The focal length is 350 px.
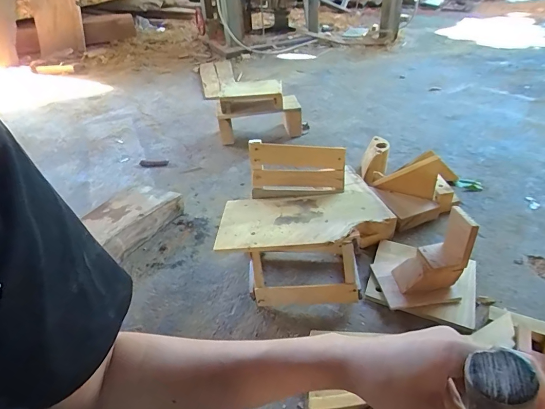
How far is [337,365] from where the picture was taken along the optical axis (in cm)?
26.8

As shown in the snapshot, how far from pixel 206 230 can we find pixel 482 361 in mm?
833

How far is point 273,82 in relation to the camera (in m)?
1.467

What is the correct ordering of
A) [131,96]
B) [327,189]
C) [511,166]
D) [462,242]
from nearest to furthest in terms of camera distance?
[462,242]
[327,189]
[511,166]
[131,96]

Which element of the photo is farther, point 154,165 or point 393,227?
point 154,165

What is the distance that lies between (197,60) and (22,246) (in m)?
2.609

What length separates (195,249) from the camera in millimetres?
921

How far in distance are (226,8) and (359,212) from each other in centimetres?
227.7

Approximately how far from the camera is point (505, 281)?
801 millimetres

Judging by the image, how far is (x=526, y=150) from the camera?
1.281 metres

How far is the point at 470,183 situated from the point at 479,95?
96.5cm

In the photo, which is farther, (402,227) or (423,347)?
(402,227)

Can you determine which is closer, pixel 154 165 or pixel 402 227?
pixel 402 227

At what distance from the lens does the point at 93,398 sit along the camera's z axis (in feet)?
0.940

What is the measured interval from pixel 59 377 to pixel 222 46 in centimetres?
277.9

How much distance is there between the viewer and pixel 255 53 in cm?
257.9

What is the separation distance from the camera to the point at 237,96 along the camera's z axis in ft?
4.649

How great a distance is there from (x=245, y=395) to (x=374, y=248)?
684 mm

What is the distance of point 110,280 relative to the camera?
0.999 ft

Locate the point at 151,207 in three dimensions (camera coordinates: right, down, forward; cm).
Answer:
(-33.1, 0.8, 96.8)

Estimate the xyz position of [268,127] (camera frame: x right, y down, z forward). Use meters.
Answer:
(-0.015, -0.333, 1.527)

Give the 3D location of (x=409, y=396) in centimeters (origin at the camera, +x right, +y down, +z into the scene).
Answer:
(9.4, 13.3, 24.5)

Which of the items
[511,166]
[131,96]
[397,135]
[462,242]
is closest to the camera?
[462,242]
